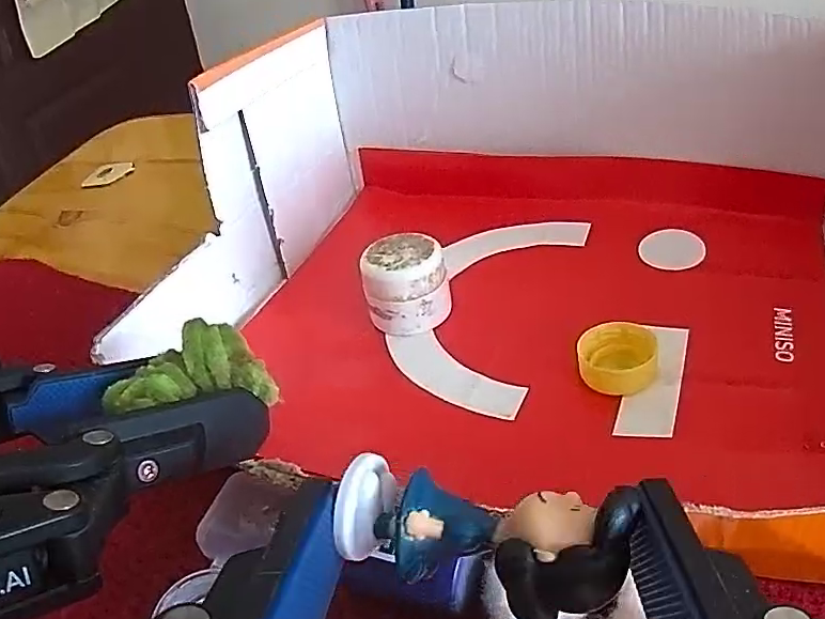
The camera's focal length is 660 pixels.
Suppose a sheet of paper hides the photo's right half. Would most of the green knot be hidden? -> no
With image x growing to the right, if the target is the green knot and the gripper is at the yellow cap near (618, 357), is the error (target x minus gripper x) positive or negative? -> negative
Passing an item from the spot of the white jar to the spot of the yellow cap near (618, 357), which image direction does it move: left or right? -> right
